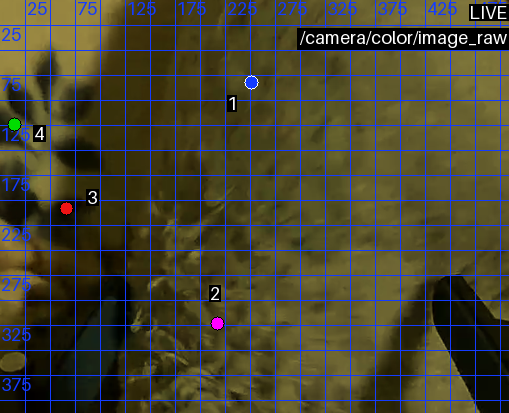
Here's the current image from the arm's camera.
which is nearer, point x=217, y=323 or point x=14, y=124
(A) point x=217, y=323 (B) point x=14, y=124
A
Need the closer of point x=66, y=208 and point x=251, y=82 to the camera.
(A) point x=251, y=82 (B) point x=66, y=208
A
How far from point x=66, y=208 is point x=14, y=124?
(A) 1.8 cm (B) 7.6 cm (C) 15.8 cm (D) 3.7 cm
D
